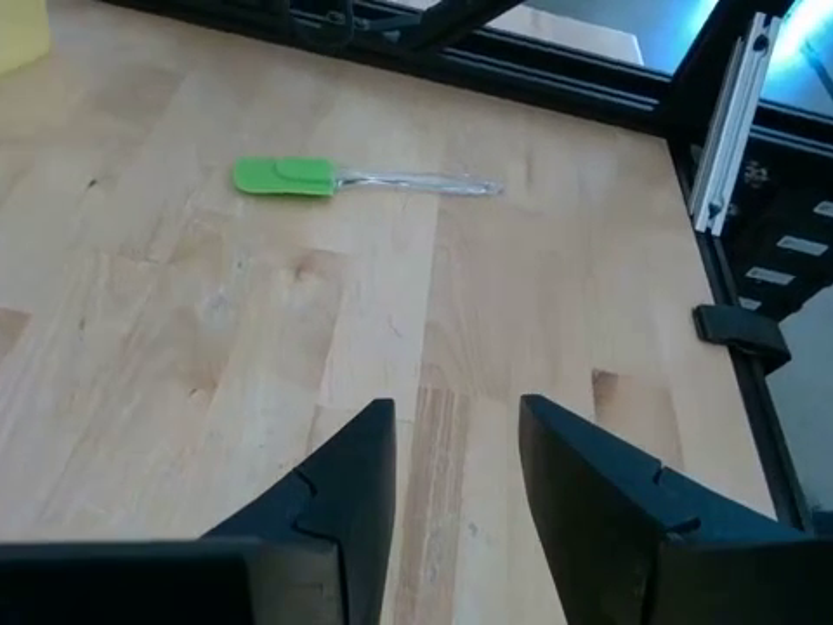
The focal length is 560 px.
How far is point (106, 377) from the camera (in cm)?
25.3
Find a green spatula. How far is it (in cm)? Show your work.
Pixel: (266, 176)
Opposite edges: (233, 177), (464, 177)
Apparent size = 464 - 233 = 231 px
Actual size ≈ 15.1 cm
Distance = focal length · actual size / apparent size = 560 · 15.1 / 231 = 36.6 cm
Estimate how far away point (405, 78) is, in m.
0.445
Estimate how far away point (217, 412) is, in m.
0.253
